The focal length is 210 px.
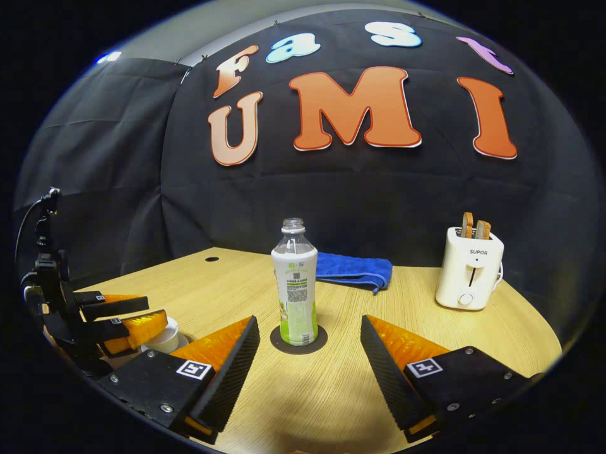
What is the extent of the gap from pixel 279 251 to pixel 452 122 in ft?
1.75

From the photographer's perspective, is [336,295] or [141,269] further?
[141,269]

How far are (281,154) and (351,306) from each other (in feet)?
1.69

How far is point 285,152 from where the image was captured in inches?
22.92

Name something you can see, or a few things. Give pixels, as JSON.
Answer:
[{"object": "water bottle", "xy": [294, 290]}]

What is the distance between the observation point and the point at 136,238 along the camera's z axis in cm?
71.9

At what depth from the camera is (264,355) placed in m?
0.24

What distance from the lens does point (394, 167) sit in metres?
0.46

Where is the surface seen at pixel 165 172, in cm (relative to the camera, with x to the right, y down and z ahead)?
(-71.9, -32.7, 84.4)

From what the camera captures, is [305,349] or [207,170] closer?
[305,349]

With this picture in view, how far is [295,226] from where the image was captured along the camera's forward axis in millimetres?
241

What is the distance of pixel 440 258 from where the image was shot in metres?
0.47

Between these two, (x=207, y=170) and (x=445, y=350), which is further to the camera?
(x=207, y=170)

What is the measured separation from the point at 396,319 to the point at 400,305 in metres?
0.05

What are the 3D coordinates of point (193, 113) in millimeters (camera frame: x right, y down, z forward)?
(-544, -642, 743)

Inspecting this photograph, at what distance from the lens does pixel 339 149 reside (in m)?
0.51

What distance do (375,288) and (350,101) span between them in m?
0.56

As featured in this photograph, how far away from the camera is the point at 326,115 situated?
48.6 cm
